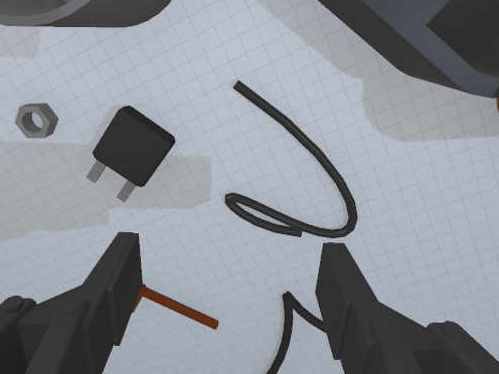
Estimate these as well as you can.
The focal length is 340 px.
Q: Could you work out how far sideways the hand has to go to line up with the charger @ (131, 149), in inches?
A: left: 2.3in
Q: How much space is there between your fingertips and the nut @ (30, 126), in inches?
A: around 6.2in
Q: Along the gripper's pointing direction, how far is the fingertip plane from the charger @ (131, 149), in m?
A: around 0.080m
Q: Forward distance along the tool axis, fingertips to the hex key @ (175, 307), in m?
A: around 0.088m
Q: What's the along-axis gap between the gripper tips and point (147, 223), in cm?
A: around 9.6cm
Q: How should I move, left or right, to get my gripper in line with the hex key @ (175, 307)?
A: left
